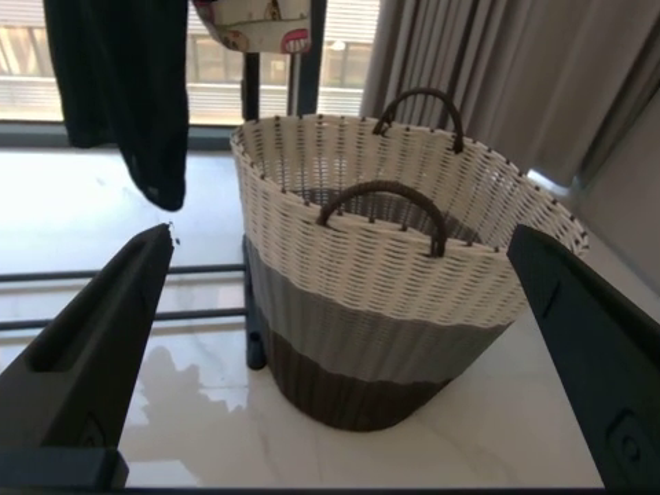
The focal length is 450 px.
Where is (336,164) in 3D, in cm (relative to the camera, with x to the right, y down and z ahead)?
(1.2, -20.2, 108.5)

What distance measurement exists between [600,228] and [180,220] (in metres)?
1.962

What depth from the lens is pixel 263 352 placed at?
1.142m

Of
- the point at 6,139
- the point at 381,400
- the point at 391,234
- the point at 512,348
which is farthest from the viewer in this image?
the point at 6,139

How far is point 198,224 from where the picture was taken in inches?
62.05

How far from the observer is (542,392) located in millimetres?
1253

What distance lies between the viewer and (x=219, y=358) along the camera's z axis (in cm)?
115.8

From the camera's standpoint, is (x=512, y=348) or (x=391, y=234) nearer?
(x=391, y=234)

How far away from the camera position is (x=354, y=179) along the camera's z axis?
1088mm

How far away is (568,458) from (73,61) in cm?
157.2

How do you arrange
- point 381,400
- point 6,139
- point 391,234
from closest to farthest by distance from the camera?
1. point 391,234
2. point 381,400
3. point 6,139

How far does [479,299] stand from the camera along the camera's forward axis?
2.329 ft

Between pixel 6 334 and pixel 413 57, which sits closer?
pixel 6 334

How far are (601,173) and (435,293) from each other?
2.030 m

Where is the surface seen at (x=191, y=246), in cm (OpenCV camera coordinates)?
(-47.5, -0.3, 149.6)

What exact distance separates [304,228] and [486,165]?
50.0cm

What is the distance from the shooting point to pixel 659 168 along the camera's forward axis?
6.441ft

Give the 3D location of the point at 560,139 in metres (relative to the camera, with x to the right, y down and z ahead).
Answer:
(1.184, -0.559, 2.364)

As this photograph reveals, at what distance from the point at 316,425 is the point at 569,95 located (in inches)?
79.38

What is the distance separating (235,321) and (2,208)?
3.338 feet

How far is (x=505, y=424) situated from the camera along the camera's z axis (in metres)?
1.170

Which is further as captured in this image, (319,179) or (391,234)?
(319,179)

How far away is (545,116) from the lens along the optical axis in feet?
7.317
